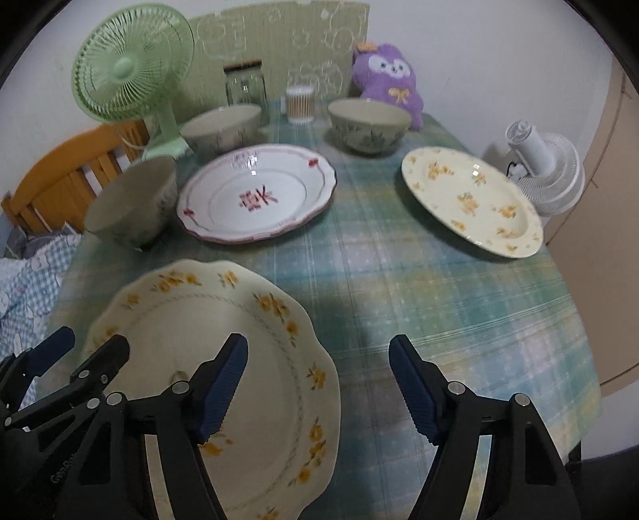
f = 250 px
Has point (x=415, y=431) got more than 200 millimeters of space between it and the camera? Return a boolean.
False

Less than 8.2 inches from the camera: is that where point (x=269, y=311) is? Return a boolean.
True

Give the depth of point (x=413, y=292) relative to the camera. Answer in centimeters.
Roughly 20.3 centimeters.

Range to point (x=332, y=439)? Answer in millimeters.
It's 113 millimeters away.

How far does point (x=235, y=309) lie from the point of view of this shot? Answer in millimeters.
176 millimeters from the camera.

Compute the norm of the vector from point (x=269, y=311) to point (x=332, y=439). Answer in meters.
My estimate is 0.094 meters.

